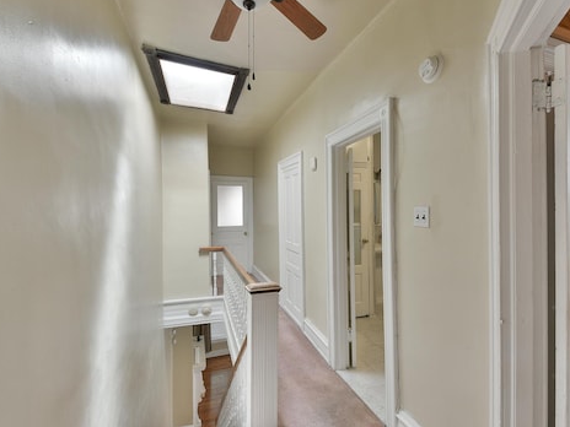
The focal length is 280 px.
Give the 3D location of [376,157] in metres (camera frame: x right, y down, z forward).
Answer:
(1.19, -0.73, 3.72)

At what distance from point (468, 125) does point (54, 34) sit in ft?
5.56

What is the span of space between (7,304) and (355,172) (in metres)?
3.30

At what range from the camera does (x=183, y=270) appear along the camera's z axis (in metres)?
3.93

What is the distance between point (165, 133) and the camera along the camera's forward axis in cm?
391

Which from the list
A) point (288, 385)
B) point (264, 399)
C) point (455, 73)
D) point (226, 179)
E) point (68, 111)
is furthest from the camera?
point (226, 179)

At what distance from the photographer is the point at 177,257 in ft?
12.8

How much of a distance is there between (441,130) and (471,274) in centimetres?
70

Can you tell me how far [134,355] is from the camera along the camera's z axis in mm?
2083

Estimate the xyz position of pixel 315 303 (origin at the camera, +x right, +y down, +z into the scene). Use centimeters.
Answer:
(29, 89, 272)

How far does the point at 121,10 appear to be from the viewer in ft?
5.97

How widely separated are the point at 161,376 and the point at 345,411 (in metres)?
2.48

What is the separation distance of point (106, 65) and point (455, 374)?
8.00 feet

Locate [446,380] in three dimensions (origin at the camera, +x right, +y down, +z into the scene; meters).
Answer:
(0.79, 0.83, 1.38)

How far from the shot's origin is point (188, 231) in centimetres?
397

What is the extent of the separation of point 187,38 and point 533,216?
238 cm

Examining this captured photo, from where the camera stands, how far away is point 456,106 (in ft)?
4.40

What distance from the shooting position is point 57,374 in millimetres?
920

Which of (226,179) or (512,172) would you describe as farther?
(226,179)

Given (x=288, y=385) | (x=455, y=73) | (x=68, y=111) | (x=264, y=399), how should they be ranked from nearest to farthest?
(x=68, y=111)
(x=455, y=73)
(x=264, y=399)
(x=288, y=385)

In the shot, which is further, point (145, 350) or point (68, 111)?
point (145, 350)

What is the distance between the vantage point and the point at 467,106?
1.29 meters

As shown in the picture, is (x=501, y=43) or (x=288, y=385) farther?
(x=288, y=385)
